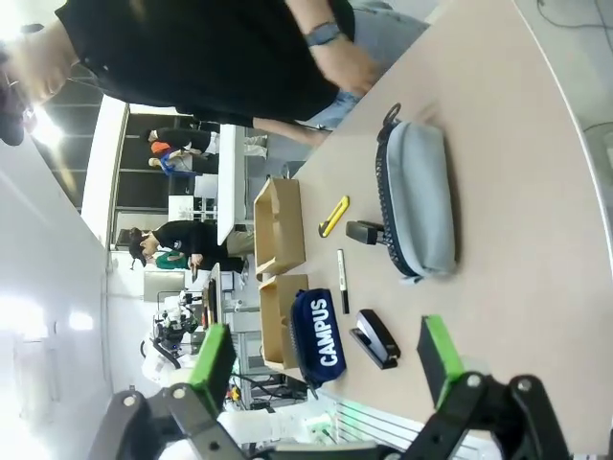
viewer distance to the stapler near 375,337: 21.7 inches
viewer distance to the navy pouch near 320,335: 28.6 inches
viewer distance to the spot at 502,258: 14.1 inches
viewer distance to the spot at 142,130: 207.0 inches
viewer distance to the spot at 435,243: 16.2 inches
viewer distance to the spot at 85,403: 131.4 inches
